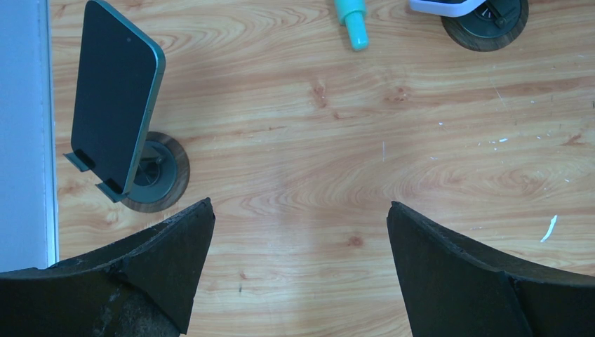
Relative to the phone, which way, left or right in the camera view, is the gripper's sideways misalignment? right
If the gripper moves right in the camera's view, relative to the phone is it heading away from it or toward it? away from it
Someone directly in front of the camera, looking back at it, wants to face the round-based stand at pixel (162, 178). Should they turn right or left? right
